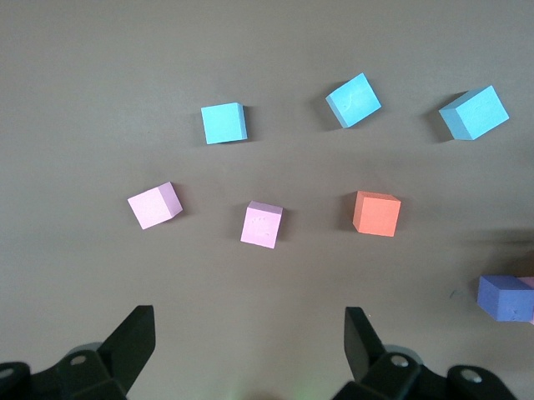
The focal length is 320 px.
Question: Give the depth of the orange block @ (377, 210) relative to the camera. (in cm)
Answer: ~53.4 centimetres.

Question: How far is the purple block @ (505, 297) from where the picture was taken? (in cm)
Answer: ~55.3 centimetres.

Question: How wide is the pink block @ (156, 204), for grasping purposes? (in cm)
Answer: ~7.9 centimetres.

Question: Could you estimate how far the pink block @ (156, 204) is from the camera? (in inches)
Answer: ~22.1 inches.

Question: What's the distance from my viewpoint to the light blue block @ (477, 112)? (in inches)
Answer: ~19.3 inches.

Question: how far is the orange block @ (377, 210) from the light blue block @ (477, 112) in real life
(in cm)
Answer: ~21.1 centimetres.

